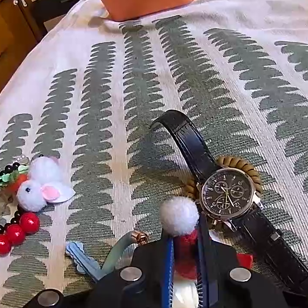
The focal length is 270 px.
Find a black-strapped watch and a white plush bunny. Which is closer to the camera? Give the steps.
Black-strapped watch: at (226, 191), depth: about 17.7 cm
White plush bunny: at (38, 187), depth: about 21.9 cm
Compare the depths: 17.7 < 21.9
Answer: black-strapped watch
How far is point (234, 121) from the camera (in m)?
0.220
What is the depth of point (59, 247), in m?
0.197
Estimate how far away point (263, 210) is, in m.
0.177
